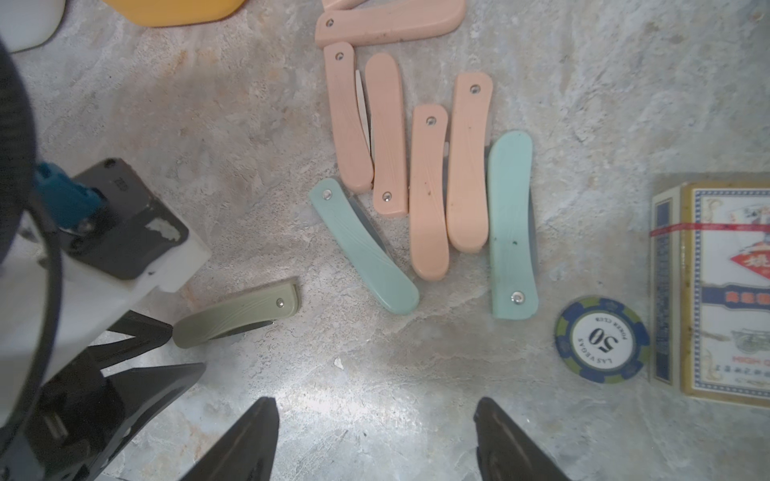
Which sits nearest the claw tips: the poker chip at (602, 338) or the light teal fruit knife at (359, 241)? -> Considering the poker chip at (602, 338) and the light teal fruit knife at (359, 241), the one nearest the gripper tips turns out to be the light teal fruit knife.
